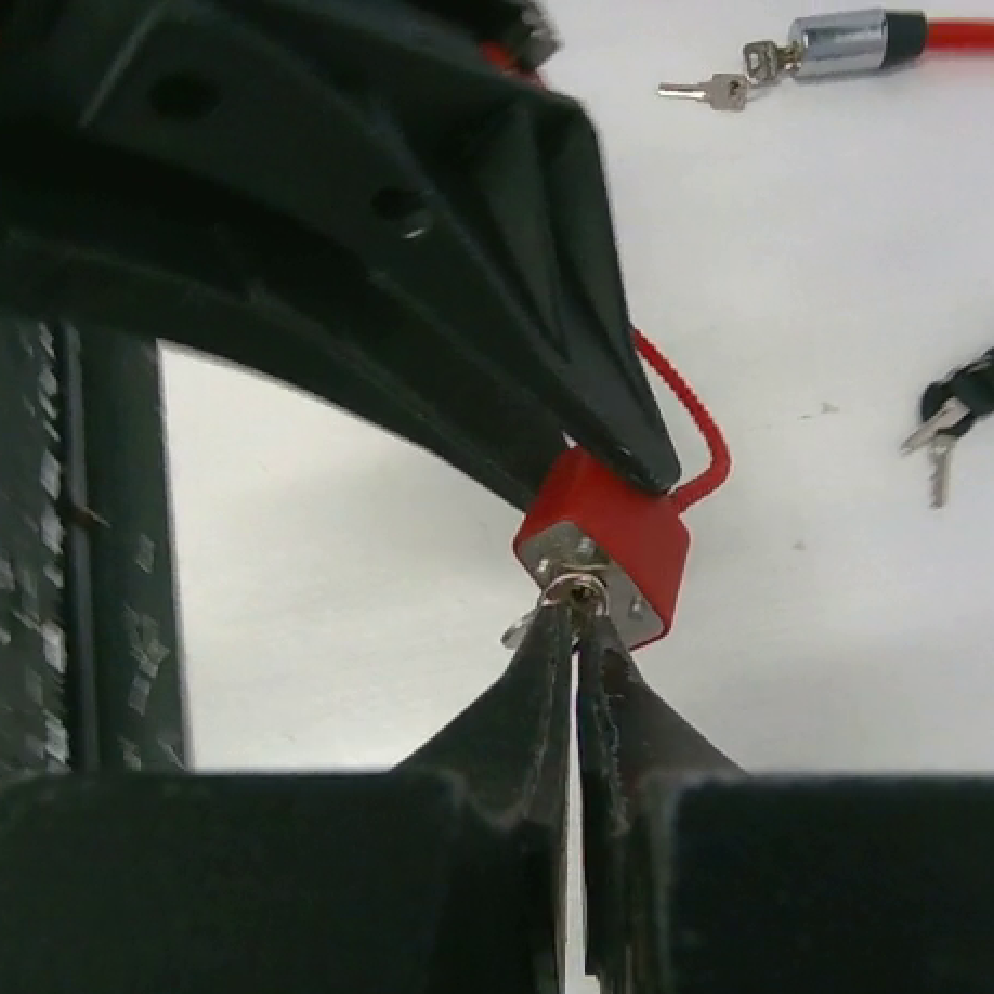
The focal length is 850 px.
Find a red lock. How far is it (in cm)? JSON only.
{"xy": [613, 531], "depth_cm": 15.9}
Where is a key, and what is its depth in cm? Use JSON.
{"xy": [726, 92], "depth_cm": 39.1}
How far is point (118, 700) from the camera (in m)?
0.323
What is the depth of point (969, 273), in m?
0.368
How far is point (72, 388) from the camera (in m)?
0.352
